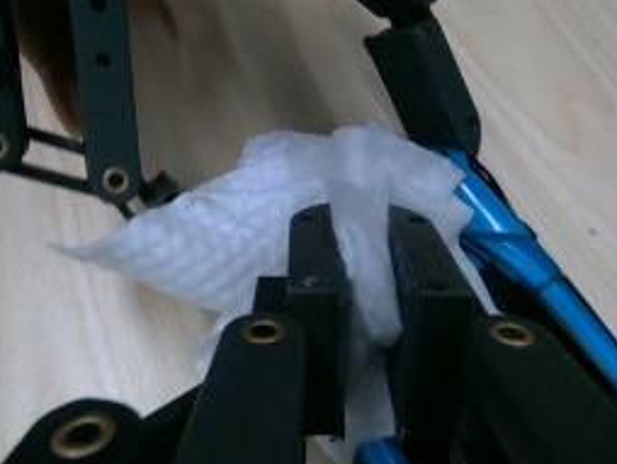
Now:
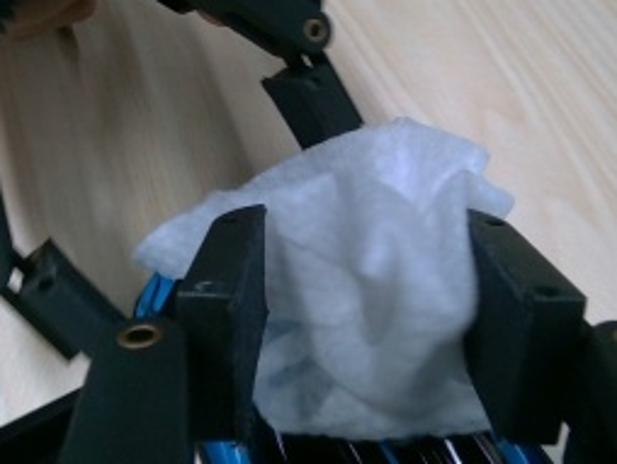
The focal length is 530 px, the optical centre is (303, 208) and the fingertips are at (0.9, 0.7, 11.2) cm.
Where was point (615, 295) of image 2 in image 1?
out of view
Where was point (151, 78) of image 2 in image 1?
[241, 54]
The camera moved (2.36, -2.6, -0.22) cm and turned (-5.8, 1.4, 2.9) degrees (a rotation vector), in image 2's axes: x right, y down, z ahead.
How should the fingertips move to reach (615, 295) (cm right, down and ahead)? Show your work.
In image 1: out of view, so can't triangulate
Depth ≈ 15.0 cm
Right of the camera = (x − centre x) × depth ÷ focal length = (615 − 303) × 15.0 ÷ 530 = 8.8 cm
Down from the camera = (y − centre y) × depth ÷ focal length = (295 − 208) × 15.0 ÷ 530 = 2.5 cm
From the fingertips = (right, down, depth) − fingertips = (8.8, 2.5, 15.0) − (0.9, 0.7, 11.2) = (7.9, 1.8, 3.8) cm
Would the fingertips close on that exact spot? no
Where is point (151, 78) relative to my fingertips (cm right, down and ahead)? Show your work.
In image 1: (241, 54)
Lens distortion: small
Corrected for the turn = (241, 54) rotated by (5.8, -1.4, -2.9) degrees = (216, -3)
Parallax in y = -3 − 78 = -81 px
Pixels from centre = -3 − 208 = -211 px
Depth = (focal length × move down − pixels from centre × move ahead) ÷ parallax = (530 × (-2.6) − (-211) × (-0.22)) ÷ (-81) = (-1378 − 46.42) ÷ (-81) = -1424.42 ÷ (-81) = 17.6 cm
Right of the camera = (x − centre x) × depth ÷ focal length = (151 − 303) × 17.6 ÷ 530 = -5.0 cm
Down from the camera = (y − centre y) × depth ÷ focal length = (78 − 208) × 17.6 ÷ 530 = -4.3 cm
From the fingertips = (right, down, depth) − fingertips = (-5.0, -4.3, 17.6) − (0.9, 0.7, 11.2) = (-5.9, -5.0, 6.4) cm
Would the fingertips close on that exact spot? no
